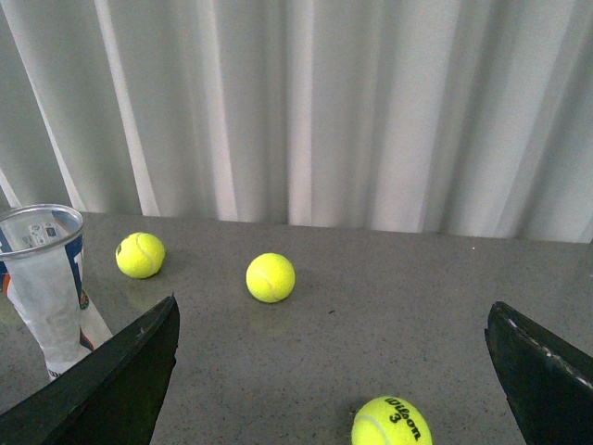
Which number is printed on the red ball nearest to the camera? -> The ball nearest to the camera is yellow rather than red, and it bears the number 3.
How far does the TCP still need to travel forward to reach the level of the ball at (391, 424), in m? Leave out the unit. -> 0.109
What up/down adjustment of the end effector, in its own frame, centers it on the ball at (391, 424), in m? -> down 0.229
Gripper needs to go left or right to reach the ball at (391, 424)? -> right
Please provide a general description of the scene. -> Three yellow tennis balls rest on a dark grey surface, and a tapering, whitish container with a metallic rim and blue markings stands at the left. A pale grey curtain hangs across the background. Two black gripper fingers extend into view from the lower left and lower right.
